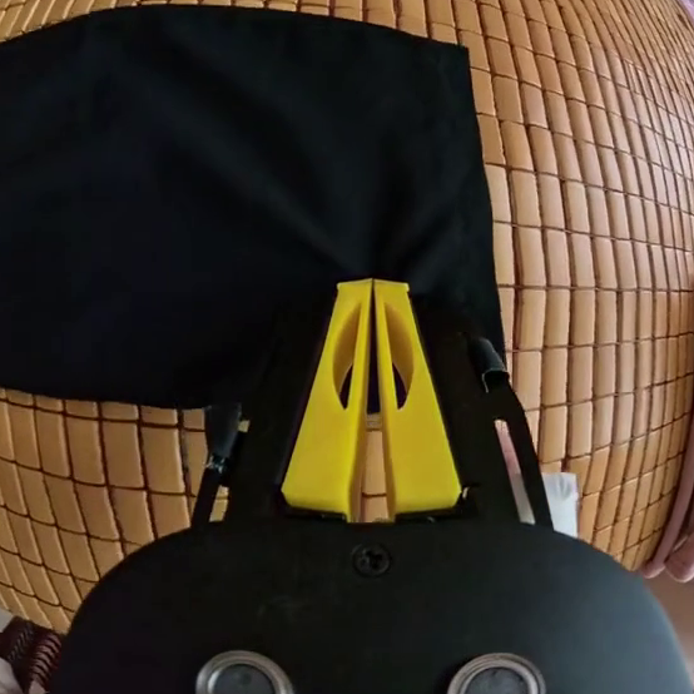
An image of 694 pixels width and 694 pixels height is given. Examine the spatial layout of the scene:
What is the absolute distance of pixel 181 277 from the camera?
192 millimetres

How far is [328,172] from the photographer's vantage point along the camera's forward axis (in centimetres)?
19.7

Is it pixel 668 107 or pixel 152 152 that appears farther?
pixel 668 107

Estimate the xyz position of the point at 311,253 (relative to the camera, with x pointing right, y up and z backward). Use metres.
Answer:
(-0.022, 0.054, -0.200)

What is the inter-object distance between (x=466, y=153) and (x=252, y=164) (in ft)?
0.505

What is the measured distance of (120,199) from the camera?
0.581 feet

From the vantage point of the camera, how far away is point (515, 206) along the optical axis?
0.769 ft

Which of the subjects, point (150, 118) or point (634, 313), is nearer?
point (150, 118)

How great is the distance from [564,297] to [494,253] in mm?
77

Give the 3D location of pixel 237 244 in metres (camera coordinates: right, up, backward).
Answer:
(-0.065, 0.058, -0.194)

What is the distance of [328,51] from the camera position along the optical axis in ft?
0.631

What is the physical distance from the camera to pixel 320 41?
0.626 feet

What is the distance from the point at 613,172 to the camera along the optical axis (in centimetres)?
24.6

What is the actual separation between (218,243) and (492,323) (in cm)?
19.0

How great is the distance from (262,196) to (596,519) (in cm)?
40.8

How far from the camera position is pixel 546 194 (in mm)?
238

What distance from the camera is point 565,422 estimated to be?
0.843ft

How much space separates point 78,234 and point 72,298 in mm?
39

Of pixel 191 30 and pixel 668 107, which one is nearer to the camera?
pixel 191 30

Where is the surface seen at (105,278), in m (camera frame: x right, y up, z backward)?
(-0.148, 0.035, -0.183)

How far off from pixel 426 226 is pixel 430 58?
0.490 feet
